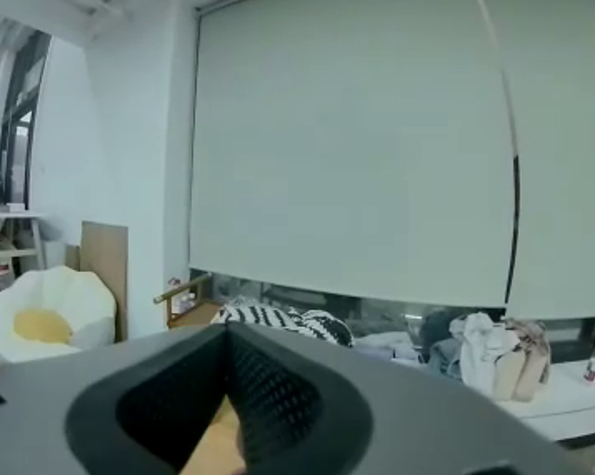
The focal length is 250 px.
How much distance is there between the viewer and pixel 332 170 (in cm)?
119.9

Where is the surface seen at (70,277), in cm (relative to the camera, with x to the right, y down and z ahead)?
(-156.7, 34.4, 134.9)

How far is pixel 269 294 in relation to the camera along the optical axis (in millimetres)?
1542

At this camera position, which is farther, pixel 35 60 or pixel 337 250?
pixel 35 60

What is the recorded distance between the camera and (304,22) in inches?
43.88

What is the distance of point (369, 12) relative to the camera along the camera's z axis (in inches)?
40.41

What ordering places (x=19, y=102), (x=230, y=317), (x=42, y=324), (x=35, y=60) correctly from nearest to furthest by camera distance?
(x=230, y=317)
(x=42, y=324)
(x=35, y=60)
(x=19, y=102)

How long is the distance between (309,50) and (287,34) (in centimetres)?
18.0

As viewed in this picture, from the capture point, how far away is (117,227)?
55.17 inches

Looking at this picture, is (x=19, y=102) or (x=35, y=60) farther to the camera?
(x=19, y=102)

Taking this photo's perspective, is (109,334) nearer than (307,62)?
No

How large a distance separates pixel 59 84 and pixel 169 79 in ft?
5.965

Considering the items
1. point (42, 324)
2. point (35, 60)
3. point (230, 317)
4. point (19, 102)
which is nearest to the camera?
point (230, 317)

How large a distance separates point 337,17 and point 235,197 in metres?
1.130

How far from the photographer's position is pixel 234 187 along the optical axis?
4.430 ft

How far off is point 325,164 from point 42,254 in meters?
2.283

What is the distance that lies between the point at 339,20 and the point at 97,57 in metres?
1.929

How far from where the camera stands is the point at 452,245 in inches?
43.37

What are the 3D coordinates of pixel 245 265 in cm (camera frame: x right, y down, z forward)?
(-28.0, 16.0, 138.5)

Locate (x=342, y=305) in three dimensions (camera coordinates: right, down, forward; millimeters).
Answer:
(256, 381, 1451)

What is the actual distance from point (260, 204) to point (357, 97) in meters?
0.718

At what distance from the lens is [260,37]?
118.8cm

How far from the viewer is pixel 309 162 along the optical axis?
122.3 centimetres
